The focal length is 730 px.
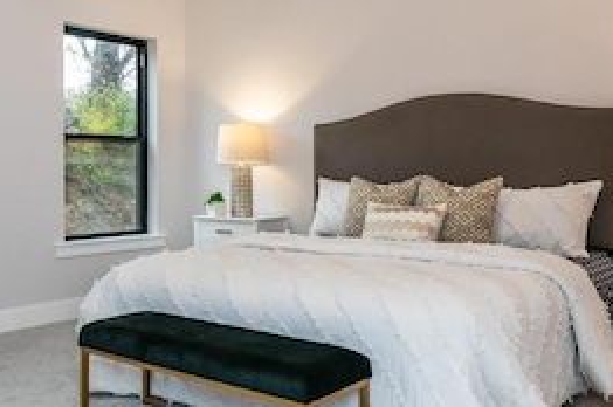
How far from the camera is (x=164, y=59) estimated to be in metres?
5.70

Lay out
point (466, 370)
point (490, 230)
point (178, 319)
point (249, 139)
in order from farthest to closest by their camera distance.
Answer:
point (249, 139) > point (490, 230) > point (178, 319) > point (466, 370)

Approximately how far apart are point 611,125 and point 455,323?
6.97ft

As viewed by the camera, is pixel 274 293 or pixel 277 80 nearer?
pixel 274 293

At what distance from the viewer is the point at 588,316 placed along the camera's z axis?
310 centimetres

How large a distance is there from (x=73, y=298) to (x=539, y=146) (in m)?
3.18

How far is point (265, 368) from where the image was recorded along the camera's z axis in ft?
7.46

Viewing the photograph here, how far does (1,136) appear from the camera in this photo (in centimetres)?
452

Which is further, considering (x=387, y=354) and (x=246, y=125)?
(x=246, y=125)

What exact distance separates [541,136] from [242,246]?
1810 millimetres

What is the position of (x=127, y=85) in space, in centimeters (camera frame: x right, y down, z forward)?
(-142, -93, 557)

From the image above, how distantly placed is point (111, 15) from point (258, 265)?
3008mm

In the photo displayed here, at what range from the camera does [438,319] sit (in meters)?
2.42

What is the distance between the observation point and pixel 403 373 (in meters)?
2.46

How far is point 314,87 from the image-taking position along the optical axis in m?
5.21

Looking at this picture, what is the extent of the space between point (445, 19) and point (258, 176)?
1.80 m

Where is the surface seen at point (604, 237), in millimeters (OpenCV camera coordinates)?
(1544, 176, 4040)

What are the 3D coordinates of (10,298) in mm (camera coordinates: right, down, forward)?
(-1948, 622, 4581)

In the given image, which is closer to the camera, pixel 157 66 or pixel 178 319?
pixel 178 319

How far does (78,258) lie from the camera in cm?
503

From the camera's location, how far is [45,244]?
4.81 m

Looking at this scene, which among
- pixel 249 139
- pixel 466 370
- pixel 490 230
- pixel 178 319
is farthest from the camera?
pixel 249 139

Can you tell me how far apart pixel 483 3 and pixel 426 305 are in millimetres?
2620
